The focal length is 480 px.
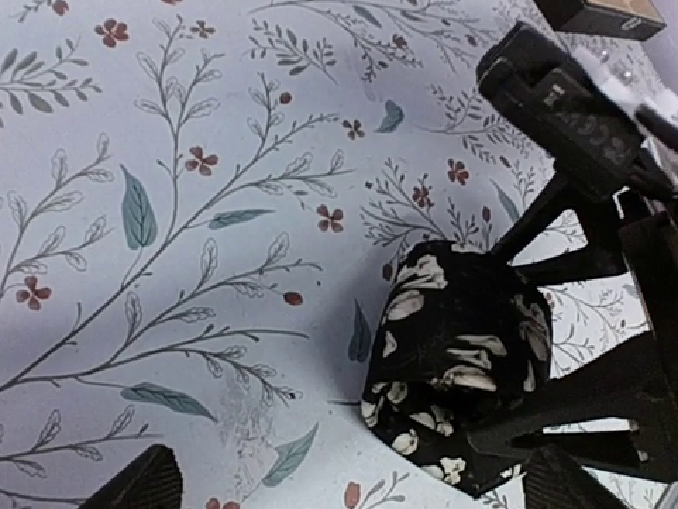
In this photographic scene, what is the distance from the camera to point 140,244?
0.172m

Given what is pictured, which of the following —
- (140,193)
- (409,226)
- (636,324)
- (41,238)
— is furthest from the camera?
(636,324)

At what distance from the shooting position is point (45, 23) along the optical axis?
0.575ft

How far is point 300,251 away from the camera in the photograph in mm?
204

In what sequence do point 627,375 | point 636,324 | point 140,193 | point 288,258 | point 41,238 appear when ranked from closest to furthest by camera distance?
point 627,375 < point 41,238 < point 140,193 < point 288,258 < point 636,324

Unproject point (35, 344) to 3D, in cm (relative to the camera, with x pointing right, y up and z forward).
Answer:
(-10.5, -3.2, 14.2)

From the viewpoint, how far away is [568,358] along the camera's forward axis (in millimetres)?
265

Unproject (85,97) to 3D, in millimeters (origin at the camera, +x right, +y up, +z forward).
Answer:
(-108, 65, 176)

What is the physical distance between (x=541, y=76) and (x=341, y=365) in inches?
5.32

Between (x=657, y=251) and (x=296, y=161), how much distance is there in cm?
15.5

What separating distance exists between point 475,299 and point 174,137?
5.43 inches

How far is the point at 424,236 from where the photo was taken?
0.239 meters

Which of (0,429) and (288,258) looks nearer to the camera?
(0,429)

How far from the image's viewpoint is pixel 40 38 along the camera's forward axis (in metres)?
0.172

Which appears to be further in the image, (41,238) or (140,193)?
(140,193)

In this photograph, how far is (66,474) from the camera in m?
0.134

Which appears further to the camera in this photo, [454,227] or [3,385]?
[454,227]

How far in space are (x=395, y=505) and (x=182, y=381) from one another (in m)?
0.103

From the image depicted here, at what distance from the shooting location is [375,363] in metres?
0.169

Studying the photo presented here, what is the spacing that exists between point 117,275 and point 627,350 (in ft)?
0.560

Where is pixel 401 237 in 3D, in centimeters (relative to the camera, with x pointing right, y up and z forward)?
(3.0, 0.8, 23.1)

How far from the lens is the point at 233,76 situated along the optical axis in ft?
0.704

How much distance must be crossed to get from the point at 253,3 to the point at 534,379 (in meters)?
0.230
